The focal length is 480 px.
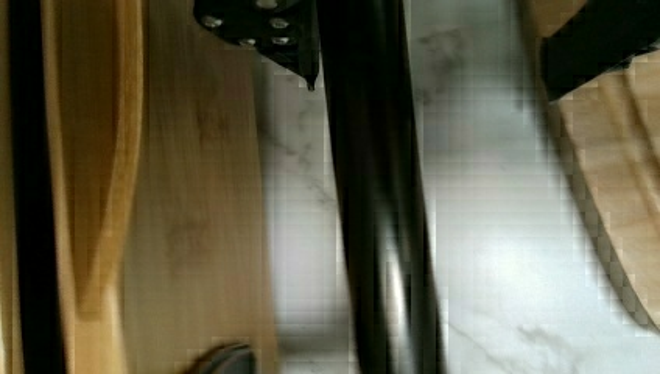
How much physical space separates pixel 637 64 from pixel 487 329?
11.2 centimetres

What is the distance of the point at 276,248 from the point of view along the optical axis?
0.671 feet

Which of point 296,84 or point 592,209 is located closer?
point 592,209

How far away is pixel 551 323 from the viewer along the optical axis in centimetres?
18.7

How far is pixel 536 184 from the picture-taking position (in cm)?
18.9

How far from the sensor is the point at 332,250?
20.2cm

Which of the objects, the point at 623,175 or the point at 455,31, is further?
the point at 455,31

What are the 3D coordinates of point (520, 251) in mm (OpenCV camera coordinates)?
(72, 27, 189)

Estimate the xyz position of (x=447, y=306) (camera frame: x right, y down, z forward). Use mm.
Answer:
(44, 50, 194)

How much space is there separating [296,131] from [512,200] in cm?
9.3

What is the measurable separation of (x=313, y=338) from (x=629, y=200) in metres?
0.13

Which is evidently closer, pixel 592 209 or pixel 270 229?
pixel 592 209

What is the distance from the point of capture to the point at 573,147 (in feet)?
0.57

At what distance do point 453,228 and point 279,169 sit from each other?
7.7cm

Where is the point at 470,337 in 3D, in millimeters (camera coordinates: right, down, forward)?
(53, 62, 192)

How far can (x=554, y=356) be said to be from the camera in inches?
7.34

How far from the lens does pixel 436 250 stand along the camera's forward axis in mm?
195

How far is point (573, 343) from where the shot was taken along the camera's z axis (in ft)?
0.61

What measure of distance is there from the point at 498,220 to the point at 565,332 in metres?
0.05

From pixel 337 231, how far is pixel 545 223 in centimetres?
8.3

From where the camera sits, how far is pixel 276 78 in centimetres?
20.9
